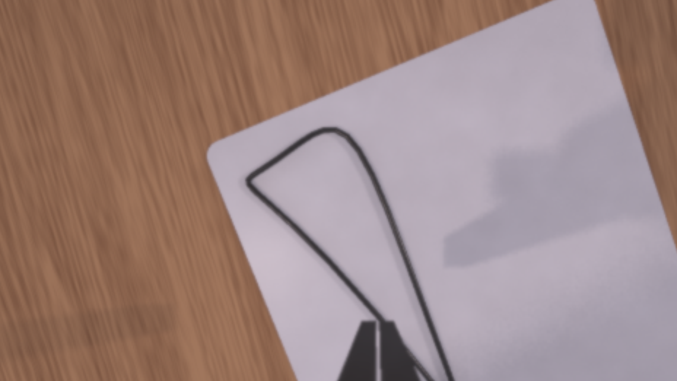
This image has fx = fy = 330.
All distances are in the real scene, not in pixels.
The spot at pixel 308,273 and the spot at pixel 64,75 sit about 17.5 cm from each other.
The spot at pixel 72,276 sits 20.7 cm from the camera.
The range from the camera to the spot at pixel 668,372 is 15.2 cm.
In camera coordinates, the spot at pixel 308,273 has a depth of 18.3 cm.
In this image, the depth of the spot at pixel 267,196 is roughly 18.6 cm.
The camera depth at the spot at pixel 531,37 is 16.3 cm.
A string stretched from the spot at pixel 72,276 to the spot at pixel 267,196 would measure 12.8 cm.
Between the spot at pixel 438,199 and the spot at pixel 668,372, the distance is 15.2 cm.
